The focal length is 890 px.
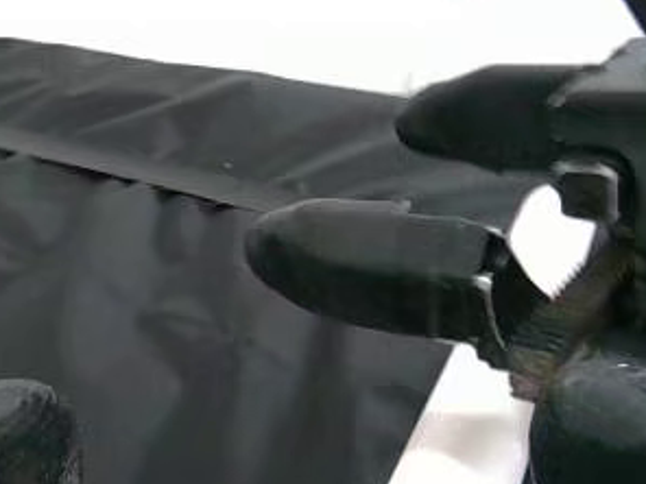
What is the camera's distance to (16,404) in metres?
0.084

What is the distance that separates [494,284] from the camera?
0.587ft

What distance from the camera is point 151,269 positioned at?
33.6 cm

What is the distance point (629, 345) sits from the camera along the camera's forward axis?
6.84 inches

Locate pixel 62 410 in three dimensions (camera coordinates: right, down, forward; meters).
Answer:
(-0.029, 0.018, 0.093)

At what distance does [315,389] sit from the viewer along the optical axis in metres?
0.283

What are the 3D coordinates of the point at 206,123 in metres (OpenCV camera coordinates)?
(-0.055, -0.054, 0.417)

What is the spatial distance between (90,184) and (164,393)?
0.450 feet

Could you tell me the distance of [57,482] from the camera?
8.9cm

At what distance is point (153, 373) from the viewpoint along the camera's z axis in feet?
0.956

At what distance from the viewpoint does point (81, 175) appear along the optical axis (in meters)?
0.395

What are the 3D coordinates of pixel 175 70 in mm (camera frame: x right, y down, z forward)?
(-77, -87, 464)

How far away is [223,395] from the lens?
0.930 ft
